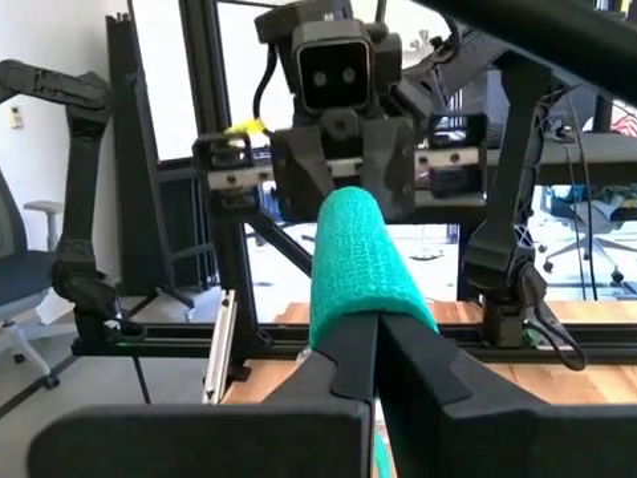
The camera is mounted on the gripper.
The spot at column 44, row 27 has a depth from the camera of 239 centimetres.
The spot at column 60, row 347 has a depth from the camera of 224 centimetres.
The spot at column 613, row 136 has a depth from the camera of 102 centimetres.
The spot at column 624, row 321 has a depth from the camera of 60 centimetres.
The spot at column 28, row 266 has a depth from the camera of 206 centimetres.
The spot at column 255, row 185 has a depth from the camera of 27 centimetres.
